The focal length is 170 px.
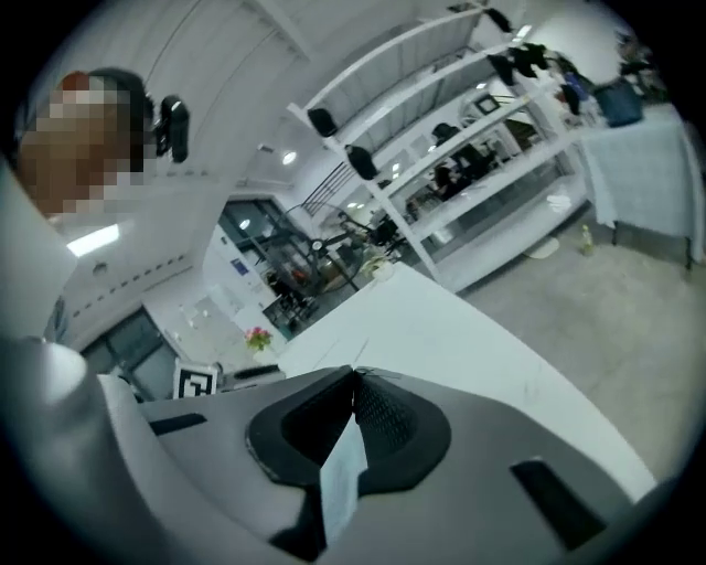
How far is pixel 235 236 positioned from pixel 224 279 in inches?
70.50

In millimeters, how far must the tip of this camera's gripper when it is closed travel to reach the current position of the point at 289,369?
394

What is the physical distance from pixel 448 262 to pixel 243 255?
4.632m

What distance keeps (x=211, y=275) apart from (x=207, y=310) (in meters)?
1.040

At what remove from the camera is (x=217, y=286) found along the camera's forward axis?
2.557m

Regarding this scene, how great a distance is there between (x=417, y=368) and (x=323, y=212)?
1.508m

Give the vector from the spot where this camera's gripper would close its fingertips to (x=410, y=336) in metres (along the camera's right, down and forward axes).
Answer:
(0.085, 0.015, 0.110)

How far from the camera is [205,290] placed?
254.8 centimetres

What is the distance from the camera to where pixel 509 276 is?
0.988 m

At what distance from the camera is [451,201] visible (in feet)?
3.985

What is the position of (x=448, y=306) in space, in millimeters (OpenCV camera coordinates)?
(128, 27, 208)

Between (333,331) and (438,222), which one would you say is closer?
(333,331)

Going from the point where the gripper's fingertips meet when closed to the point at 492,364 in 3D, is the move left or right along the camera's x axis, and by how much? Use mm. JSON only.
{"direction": "right", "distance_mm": 122}

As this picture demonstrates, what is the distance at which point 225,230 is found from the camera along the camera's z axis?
12.653 ft

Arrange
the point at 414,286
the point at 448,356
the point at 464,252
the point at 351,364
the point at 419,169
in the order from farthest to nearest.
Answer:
the point at 464,252, the point at 419,169, the point at 414,286, the point at 351,364, the point at 448,356

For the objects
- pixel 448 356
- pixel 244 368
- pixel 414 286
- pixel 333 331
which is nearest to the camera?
pixel 448 356

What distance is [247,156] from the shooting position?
1.542 m

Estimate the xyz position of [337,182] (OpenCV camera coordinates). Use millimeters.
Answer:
(-706, -4320, 6272)

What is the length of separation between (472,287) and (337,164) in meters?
6.956

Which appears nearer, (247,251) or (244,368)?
(244,368)

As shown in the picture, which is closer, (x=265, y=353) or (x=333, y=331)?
(x=333, y=331)

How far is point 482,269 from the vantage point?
103.2cm

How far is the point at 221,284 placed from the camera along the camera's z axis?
8.886 ft

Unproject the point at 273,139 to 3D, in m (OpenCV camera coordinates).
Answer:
(-2.538, -4.607, 3.919)

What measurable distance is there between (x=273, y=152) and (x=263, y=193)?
158.9cm

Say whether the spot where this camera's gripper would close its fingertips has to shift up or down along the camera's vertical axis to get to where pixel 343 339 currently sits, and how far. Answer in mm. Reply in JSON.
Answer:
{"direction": "down", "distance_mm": 63}

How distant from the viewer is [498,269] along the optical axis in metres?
1.122
